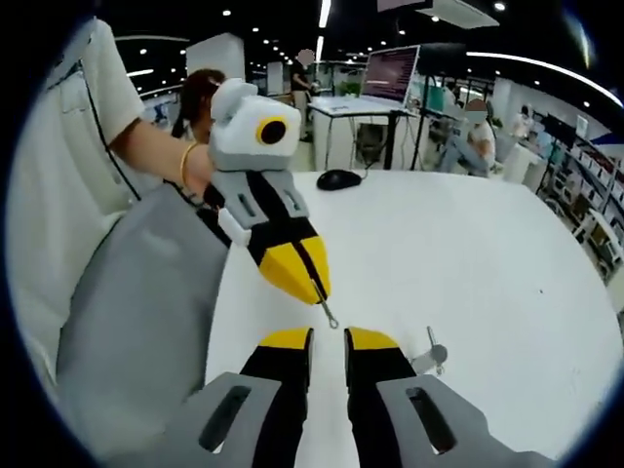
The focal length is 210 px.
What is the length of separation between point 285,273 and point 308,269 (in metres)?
0.022

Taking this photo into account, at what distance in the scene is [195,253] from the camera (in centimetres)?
27.5

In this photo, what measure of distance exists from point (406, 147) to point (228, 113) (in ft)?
7.041

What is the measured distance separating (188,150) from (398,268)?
0.325m

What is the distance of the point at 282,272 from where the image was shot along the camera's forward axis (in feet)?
0.441

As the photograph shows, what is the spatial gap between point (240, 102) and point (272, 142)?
0.151 feet

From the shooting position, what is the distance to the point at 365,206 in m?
0.429

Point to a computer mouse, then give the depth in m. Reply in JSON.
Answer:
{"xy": [338, 177], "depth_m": 0.470}

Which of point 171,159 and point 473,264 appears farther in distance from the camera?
point 473,264

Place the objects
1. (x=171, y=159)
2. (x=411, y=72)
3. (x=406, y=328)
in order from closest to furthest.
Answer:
(x=171, y=159) < (x=406, y=328) < (x=411, y=72)

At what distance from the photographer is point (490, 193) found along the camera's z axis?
0.507 metres

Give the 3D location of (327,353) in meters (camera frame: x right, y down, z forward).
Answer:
(0.005, 0.133, 0.210)

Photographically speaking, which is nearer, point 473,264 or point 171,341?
point 171,341

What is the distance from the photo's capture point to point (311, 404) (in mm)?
164

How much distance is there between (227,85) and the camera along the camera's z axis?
0.407ft

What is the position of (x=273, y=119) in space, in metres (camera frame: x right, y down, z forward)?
(-0.039, -0.093, 0.141)

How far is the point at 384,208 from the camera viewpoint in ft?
1.388

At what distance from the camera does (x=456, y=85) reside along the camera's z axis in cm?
318.1
